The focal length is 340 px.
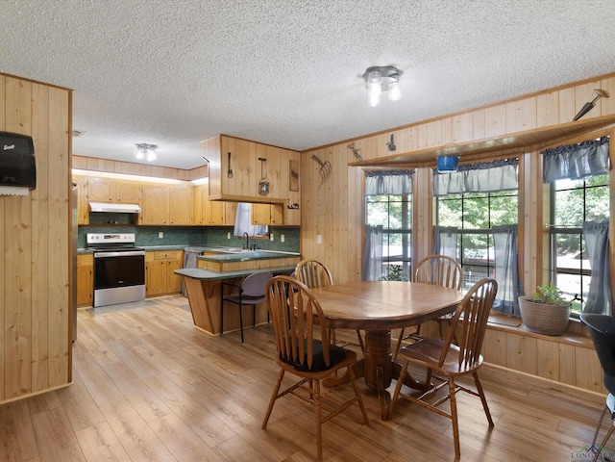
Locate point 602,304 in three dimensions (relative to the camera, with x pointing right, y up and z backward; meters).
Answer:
(2.33, -0.58, -2.65)

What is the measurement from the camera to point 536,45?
6.75 feet

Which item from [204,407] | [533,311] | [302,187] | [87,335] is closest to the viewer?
[204,407]

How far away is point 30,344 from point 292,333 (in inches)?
82.6

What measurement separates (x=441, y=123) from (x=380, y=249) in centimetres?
161

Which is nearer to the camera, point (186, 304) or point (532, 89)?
point (532, 89)

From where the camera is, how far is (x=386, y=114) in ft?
10.8

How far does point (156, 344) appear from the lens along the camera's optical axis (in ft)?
12.1

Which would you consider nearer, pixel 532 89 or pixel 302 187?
pixel 532 89

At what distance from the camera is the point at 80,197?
5430 mm

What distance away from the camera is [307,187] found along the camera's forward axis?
4.86 metres

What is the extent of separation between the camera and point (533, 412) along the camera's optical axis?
2326mm

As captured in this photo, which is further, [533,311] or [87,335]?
[87,335]

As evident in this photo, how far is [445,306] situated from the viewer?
2.28 metres

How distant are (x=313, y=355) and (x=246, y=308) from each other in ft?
8.19

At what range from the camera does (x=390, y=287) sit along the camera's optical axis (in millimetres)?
2988

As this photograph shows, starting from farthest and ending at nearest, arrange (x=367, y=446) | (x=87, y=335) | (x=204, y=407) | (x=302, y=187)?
1. (x=302, y=187)
2. (x=87, y=335)
3. (x=204, y=407)
4. (x=367, y=446)

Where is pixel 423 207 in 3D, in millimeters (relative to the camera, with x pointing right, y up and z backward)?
(1354, 275, -3938)

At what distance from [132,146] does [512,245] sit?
482cm

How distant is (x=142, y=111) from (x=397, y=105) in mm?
2394

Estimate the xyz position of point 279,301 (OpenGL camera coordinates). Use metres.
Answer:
(-0.17, -0.43, -2.03)

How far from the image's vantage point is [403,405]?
2420 mm

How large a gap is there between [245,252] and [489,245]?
3387 millimetres
